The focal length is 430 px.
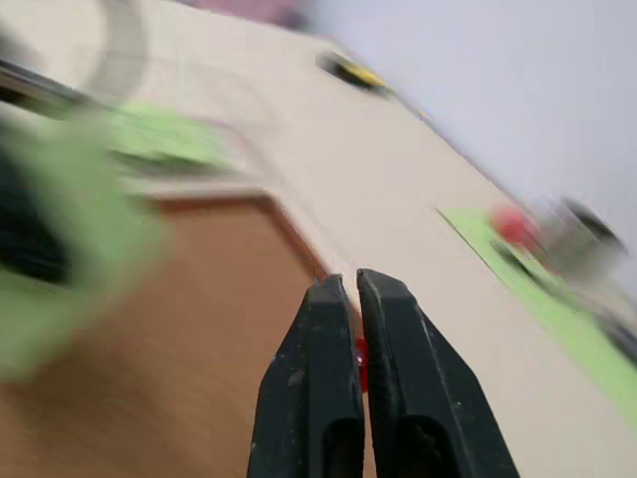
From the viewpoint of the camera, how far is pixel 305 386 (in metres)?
0.064

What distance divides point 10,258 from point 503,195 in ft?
2.219

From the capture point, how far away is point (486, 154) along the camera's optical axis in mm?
719

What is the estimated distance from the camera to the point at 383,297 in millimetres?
80

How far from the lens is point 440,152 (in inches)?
27.18

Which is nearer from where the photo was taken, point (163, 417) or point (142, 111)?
point (163, 417)

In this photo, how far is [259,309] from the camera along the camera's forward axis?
0.270 metres

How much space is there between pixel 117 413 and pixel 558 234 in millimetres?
509

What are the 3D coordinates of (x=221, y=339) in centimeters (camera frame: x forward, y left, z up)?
(24.1, 5.5, -5.7)

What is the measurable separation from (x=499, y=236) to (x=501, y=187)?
7.98 inches

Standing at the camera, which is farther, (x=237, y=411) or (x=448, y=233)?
(x=448, y=233)

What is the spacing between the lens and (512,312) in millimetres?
419

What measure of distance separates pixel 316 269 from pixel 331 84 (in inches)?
18.66

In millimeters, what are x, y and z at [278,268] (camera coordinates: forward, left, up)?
(304, 28, -21)

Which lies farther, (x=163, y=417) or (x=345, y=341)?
(x=163, y=417)

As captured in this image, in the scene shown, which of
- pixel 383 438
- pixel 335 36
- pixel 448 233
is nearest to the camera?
pixel 383 438

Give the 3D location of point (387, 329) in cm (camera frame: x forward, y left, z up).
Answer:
(7.2, -1.2, -1.5)

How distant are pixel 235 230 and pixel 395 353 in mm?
258

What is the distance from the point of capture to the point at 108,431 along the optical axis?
18.2 cm

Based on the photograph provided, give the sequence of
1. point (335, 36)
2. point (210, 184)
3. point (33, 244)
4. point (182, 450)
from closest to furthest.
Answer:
point (33, 244), point (182, 450), point (210, 184), point (335, 36)

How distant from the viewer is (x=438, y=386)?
63 mm

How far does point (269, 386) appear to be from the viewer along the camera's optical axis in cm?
6.5

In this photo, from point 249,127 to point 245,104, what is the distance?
2.22 inches
